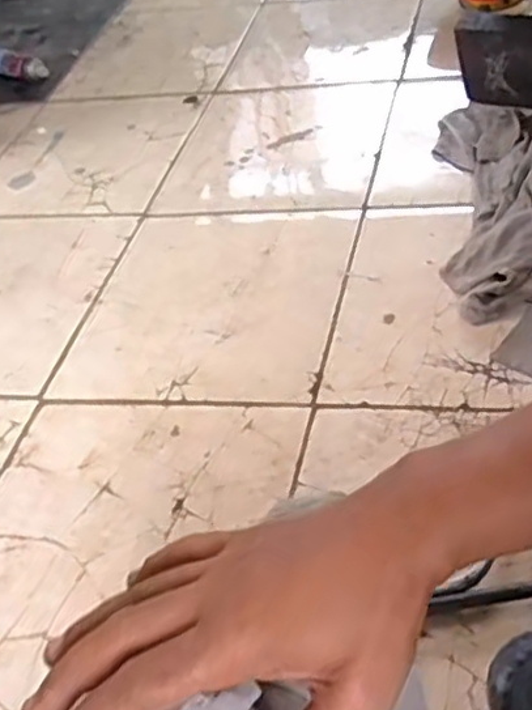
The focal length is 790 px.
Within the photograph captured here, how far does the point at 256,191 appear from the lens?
1378 mm

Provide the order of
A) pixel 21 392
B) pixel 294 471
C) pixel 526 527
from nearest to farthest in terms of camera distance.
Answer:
pixel 526 527 < pixel 294 471 < pixel 21 392

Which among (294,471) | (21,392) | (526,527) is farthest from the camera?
(21,392)

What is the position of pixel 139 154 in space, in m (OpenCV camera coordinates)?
(-0.235, -0.391, 1.540)

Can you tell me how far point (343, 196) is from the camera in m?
1.307

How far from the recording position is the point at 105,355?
3.956 ft

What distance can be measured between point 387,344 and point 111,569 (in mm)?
437

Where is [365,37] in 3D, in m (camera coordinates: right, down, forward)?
(0.232, -0.744, 1.753)

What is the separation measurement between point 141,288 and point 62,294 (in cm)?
12.7

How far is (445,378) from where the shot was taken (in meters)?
1.011

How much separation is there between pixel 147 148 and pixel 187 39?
429 mm

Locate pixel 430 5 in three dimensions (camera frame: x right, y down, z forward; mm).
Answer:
(376, -805, 1698)

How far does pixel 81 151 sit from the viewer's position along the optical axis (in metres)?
1.586

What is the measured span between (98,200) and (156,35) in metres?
0.611

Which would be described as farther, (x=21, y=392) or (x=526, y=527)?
(x=21, y=392)

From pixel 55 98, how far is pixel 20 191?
0.353 meters

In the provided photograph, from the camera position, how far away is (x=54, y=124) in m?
1.689

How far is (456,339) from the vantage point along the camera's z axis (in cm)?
104.3

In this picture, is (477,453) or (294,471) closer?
(477,453)

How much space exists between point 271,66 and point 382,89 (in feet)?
1.034

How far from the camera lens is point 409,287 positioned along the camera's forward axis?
44.74 inches

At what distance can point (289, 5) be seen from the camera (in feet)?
5.897
